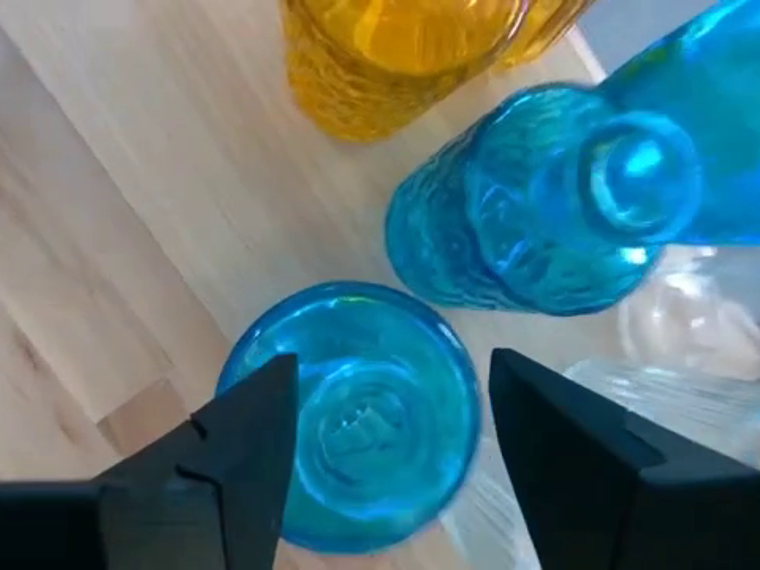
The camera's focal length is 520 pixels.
From the end effector fingertips to the yellow vase @ (385, 54) it is 86 millimeters.
